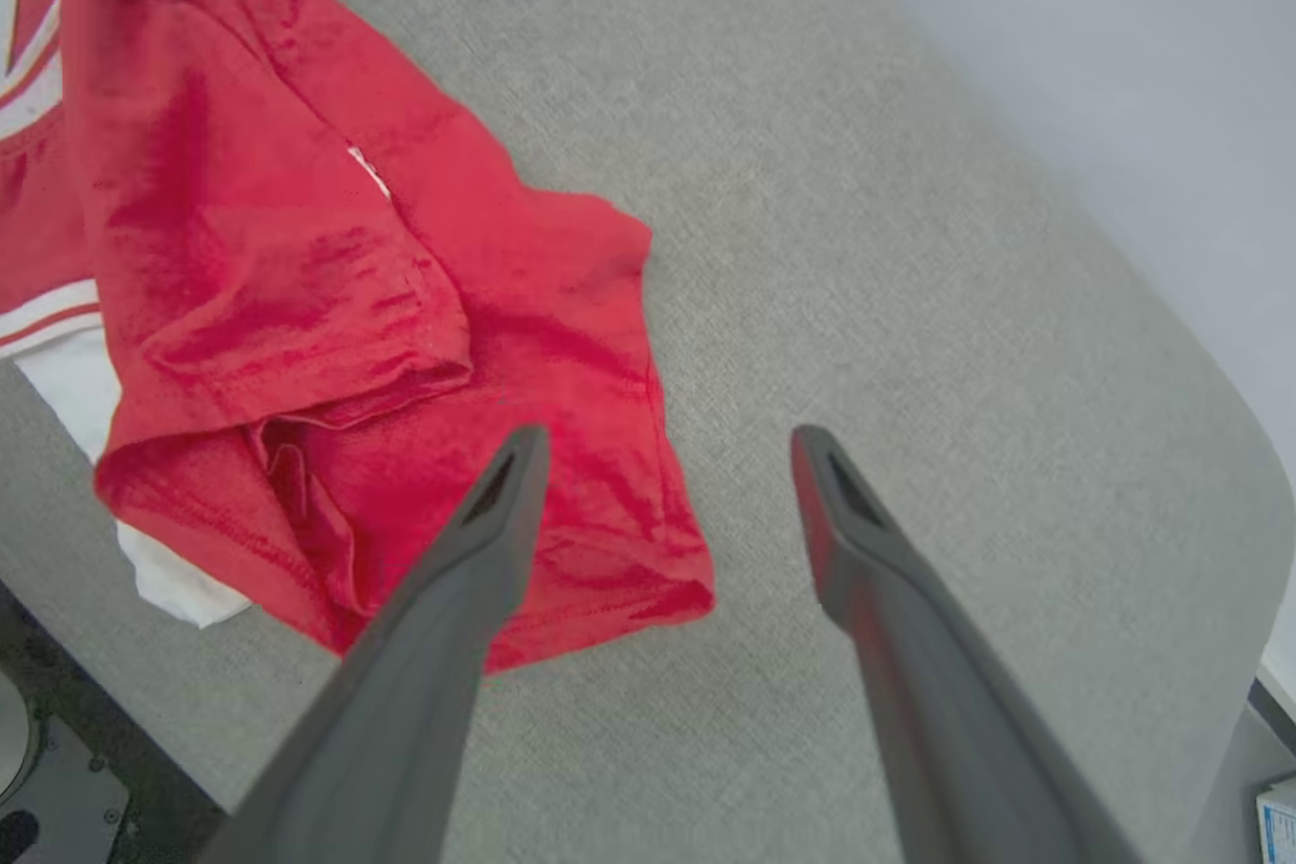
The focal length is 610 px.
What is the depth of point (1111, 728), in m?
0.29
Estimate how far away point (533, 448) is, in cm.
10.2
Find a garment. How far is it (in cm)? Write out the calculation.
Pixel: (337, 315)
Edges: (103, 336), (640, 277)
Size in pixels = √((640 − 103)² + (336 − 277)²) = 540 px
Real size ≈ 18.3 cm
Depth = focal length × real size / size in pixels = 610 × 18.3 / 540 = 20.7 cm
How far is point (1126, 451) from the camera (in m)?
0.33
